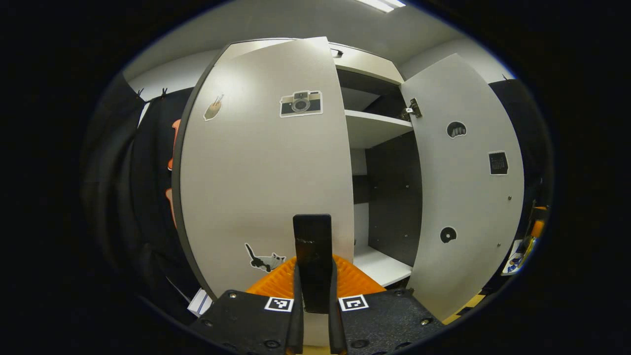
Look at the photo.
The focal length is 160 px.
1. What is the true 3D distance from the surface at column 333, row 101 to the surface at column 208, row 230? A rough figure will do. Write numbers in words.
Twenty-five centimetres
2. Is the surface at column 220, row 143 less than 9 centimetres away from where the picture was taken?
No
3. i need the depth for the surface at column 435, row 224
A rough figure will do. Write numbers in words.
Twenty-seven centimetres
4. What is the distance between the camera and the surface at column 230, row 266? A rough figure will do. Write numbers in words.
Sixteen centimetres
5. Judging from the image, how far is the surface at column 220, row 143 from the surface at column 435, row 224? A rough figure will do. Write numbers in words.
Forty-five centimetres
